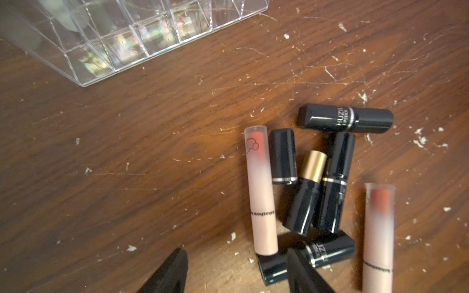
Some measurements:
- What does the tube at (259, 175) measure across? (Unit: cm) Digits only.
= 1.9
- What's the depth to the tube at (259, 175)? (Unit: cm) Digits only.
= 12.9
